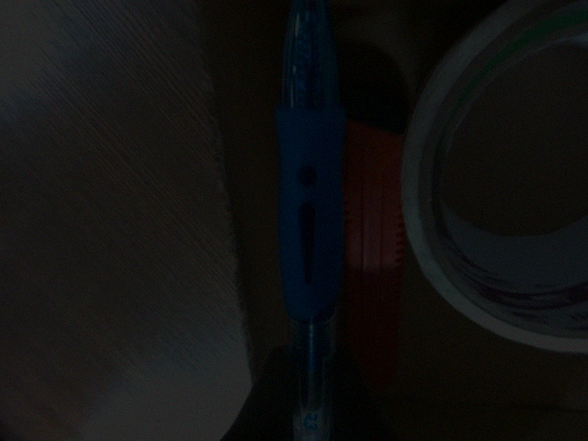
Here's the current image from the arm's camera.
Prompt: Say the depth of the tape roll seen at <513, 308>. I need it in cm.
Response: 11.3

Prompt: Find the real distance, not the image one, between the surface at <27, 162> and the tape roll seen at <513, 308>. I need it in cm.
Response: 22.6

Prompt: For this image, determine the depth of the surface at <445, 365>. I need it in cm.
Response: 19.2

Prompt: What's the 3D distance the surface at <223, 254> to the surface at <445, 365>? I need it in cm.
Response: 12.3

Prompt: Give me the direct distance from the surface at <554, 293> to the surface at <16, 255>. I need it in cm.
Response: 26.3

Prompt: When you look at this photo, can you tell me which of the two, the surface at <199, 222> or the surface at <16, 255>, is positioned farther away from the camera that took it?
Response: surface at <16, 255>

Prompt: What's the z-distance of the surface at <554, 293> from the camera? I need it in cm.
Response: 12.1

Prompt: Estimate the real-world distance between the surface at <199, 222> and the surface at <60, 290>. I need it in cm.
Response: 10.2

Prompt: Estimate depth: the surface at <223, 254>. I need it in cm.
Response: 20.0

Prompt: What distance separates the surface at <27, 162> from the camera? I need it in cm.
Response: 20.6

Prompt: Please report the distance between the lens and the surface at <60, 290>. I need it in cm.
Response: 23.3

